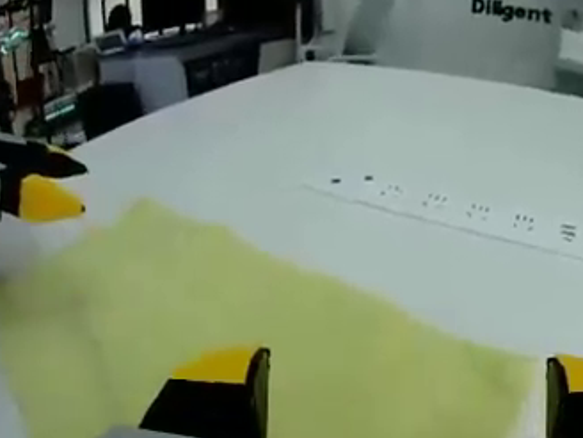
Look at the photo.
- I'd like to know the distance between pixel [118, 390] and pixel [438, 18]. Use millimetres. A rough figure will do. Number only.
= 2590
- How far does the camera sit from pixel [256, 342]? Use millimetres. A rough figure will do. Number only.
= 213
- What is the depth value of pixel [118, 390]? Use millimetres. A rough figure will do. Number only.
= 182
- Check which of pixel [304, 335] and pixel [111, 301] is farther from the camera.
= pixel [111, 301]
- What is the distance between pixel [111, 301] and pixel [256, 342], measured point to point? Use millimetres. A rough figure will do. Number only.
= 118
